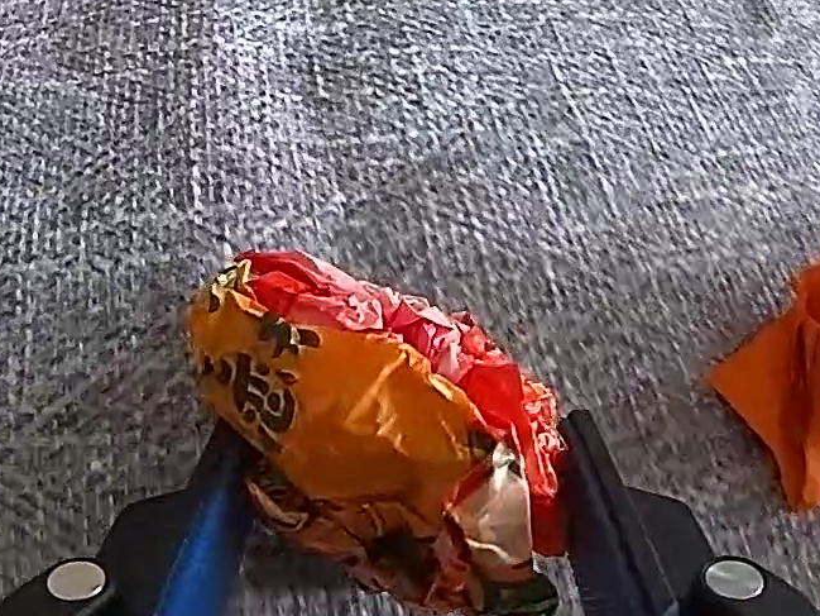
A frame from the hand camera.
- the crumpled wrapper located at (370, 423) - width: 39 mm
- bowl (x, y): bowl not found
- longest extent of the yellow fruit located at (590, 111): not in view
